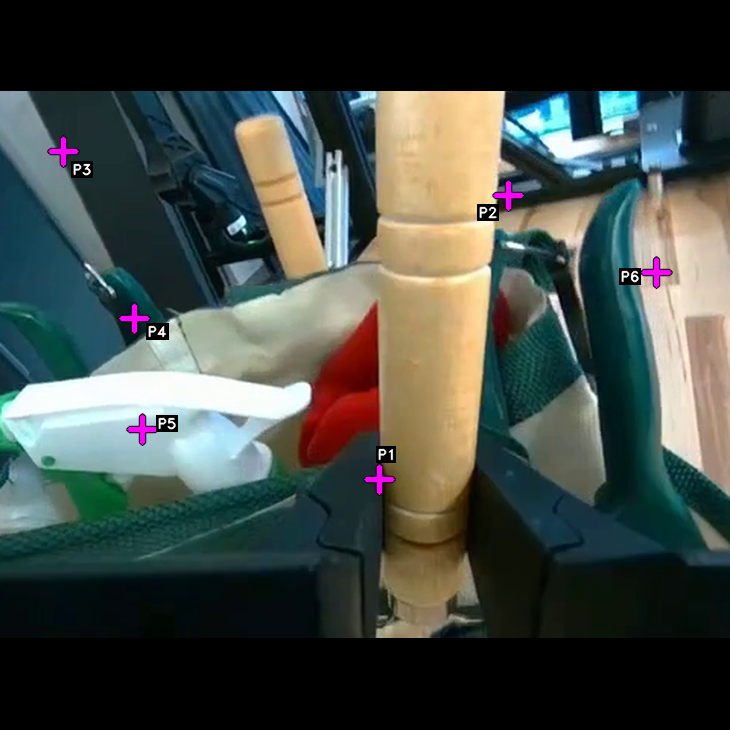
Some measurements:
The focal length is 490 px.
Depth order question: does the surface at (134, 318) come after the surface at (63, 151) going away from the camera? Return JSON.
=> {"value": false}
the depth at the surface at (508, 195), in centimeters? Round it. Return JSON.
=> {"value_cm": 52}
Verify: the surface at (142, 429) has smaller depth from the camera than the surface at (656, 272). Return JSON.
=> {"value": true}
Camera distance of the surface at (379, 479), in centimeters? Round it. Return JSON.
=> {"value_cm": 8}
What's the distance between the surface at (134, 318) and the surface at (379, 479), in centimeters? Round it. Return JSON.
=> {"value_cm": 16}
